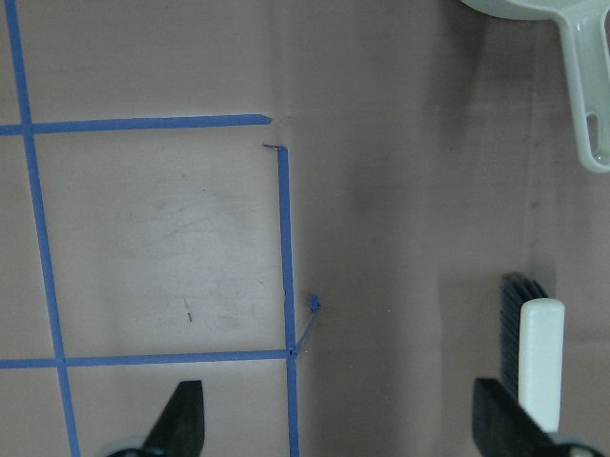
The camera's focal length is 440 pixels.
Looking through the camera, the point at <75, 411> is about 473 millimeters away.
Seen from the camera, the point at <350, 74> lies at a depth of 414 millimeters.
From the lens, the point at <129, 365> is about 464 millimeters away.
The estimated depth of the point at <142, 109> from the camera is 418 millimeters.
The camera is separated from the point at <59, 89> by 414 millimeters.
